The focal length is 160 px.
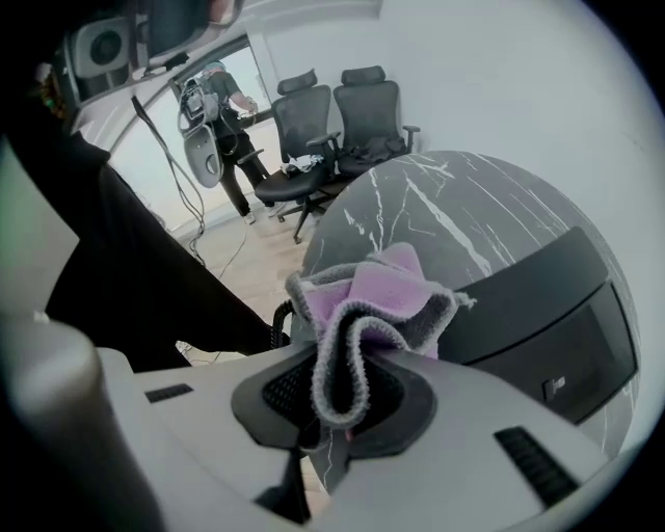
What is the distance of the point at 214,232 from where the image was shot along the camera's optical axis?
178.8 cm

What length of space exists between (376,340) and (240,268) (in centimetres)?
150.4

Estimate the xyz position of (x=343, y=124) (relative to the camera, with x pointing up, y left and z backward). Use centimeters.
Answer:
(120.6, -6.4, -108.1)

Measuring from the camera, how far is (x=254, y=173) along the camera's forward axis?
3.430 feet

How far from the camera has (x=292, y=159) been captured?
3.770ft

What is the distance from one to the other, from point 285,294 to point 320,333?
104.2cm

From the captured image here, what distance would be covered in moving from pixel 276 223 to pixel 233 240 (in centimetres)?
55.9

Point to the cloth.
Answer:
(379, 297)

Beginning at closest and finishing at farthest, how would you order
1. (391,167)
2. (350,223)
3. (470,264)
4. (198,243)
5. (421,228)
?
1. (470,264)
2. (421,228)
3. (350,223)
4. (391,167)
5. (198,243)

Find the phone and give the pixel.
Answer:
(550, 322)

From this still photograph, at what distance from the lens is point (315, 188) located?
965 millimetres

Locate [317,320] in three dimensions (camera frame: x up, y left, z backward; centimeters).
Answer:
(-3.5, 1.2, -9.6)

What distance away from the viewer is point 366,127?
1058 mm

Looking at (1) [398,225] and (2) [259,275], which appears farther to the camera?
(2) [259,275]

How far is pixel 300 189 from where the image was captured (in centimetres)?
92.4

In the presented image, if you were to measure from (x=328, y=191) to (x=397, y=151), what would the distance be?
64.8 centimetres

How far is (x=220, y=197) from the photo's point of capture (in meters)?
1.829

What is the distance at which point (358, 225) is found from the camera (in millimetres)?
221

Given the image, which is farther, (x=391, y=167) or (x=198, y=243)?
(x=198, y=243)
